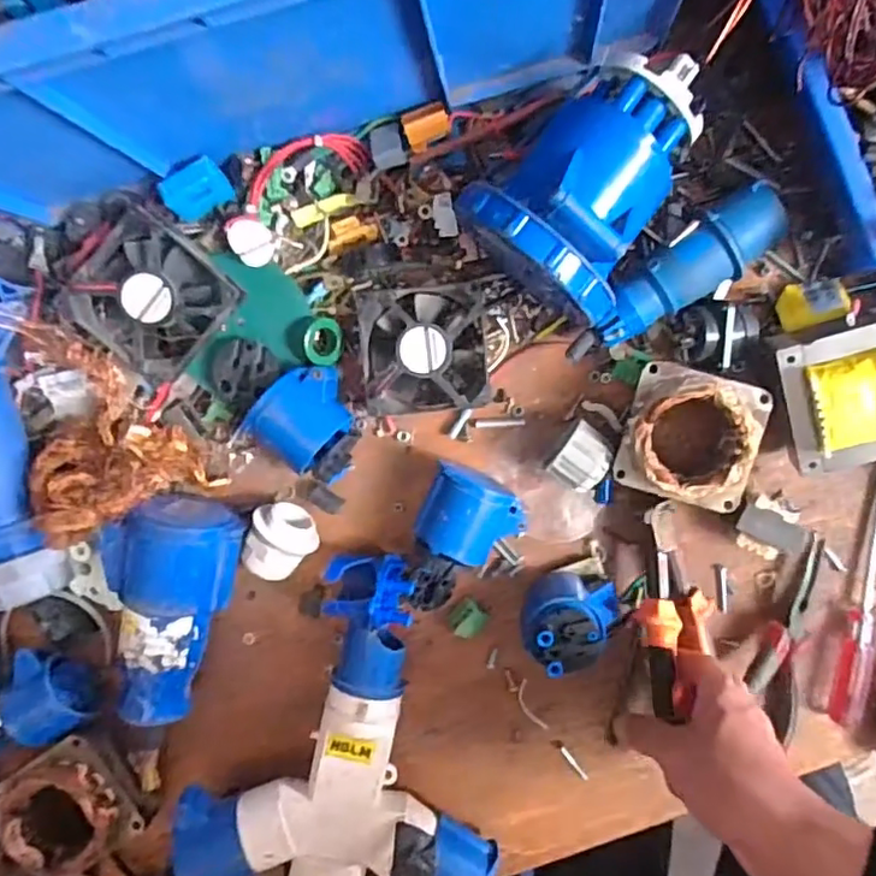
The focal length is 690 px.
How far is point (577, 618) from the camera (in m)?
0.423
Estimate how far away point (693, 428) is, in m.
0.406
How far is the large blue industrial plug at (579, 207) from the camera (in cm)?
37.8
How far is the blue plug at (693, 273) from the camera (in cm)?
43.4
